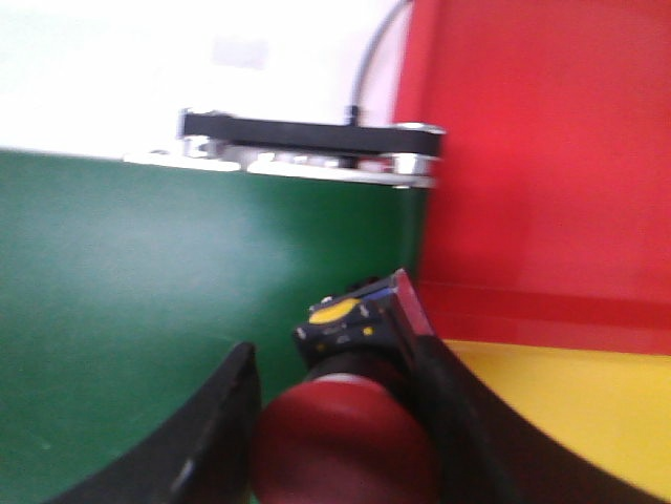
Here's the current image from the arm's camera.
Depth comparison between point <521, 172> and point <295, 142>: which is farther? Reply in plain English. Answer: Point <521, 172> is deeper.
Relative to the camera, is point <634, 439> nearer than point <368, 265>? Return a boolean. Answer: false
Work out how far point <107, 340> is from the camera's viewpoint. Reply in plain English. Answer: Depth: 21.2 cm.
